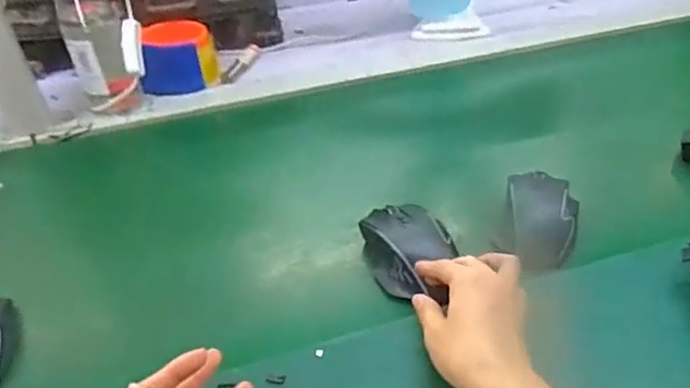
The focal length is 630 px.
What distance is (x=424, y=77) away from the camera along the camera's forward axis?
2.801ft

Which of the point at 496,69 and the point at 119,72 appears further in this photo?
the point at 496,69

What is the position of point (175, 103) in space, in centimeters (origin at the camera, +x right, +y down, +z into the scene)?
(-20.1, -10.6, 80.6)

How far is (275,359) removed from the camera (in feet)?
1.575

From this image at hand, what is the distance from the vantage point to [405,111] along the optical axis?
0.872m

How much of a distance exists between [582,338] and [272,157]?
19.10 inches

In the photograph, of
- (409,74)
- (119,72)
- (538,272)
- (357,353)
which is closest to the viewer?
(357,353)

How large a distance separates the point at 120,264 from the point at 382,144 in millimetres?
368

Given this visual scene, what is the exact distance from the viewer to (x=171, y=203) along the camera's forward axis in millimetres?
798

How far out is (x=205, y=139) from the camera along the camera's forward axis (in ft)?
2.627

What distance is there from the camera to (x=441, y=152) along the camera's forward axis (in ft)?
2.955

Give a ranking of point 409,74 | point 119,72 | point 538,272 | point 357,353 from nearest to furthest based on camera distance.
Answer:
point 357,353 → point 538,272 → point 119,72 → point 409,74

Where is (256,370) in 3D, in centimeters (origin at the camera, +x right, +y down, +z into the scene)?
(-6.5, 13.3, 47.2)

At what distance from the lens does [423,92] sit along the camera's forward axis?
2.838 feet

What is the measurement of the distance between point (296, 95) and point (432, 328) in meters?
0.471

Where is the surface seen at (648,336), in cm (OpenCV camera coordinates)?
(24.2, 11.3, 47.3)

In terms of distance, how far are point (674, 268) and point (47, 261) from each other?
623mm

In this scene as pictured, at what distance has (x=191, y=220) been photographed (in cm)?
81.7

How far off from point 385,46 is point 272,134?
212 mm

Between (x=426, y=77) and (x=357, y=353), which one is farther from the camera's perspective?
(x=426, y=77)

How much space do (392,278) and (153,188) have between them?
369 millimetres

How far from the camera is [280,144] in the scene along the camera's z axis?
0.848 m
